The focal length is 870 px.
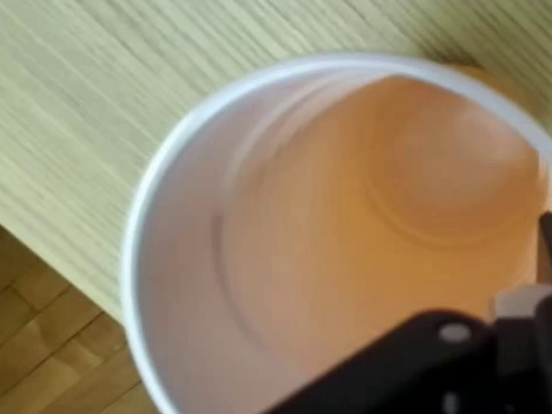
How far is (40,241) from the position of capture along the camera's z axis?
34.5 cm

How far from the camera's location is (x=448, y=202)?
0.26 m

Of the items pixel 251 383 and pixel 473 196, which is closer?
pixel 251 383

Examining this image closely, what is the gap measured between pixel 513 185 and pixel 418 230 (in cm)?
3.2

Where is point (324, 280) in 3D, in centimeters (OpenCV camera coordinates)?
(1.3, 1.9, 22.9)

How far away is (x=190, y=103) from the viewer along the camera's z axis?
0.30 m

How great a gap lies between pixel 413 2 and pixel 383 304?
3.67 inches

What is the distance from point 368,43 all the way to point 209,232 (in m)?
0.10

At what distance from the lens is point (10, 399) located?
1.42 meters

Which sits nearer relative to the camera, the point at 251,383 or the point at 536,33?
the point at 251,383

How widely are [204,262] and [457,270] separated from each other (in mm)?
87

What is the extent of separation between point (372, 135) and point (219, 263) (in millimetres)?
76

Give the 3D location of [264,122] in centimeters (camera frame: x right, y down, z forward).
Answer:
(-0.2, -1.8, 19.0)

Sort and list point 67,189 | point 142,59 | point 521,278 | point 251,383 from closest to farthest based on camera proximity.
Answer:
point 251,383 → point 521,278 → point 142,59 → point 67,189

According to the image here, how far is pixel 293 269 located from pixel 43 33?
13.9 centimetres

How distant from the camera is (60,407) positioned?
4.572 feet

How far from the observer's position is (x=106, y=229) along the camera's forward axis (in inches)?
13.09

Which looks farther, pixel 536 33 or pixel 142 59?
pixel 142 59

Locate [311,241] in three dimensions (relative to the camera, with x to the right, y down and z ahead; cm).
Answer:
(1.0, 0.9, 23.1)

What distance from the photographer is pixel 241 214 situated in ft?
0.67

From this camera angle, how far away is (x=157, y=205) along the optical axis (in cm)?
17.3

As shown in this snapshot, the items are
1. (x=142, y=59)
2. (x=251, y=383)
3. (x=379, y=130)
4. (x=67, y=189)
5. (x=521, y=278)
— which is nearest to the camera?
(x=251, y=383)

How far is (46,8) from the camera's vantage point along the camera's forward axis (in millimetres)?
303
